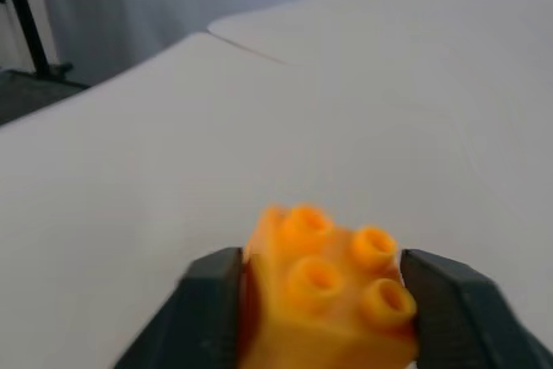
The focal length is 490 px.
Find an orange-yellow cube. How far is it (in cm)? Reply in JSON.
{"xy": [321, 321], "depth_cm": 8.5}
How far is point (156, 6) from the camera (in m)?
0.89
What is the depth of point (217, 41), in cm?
30.5
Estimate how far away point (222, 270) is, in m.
0.09
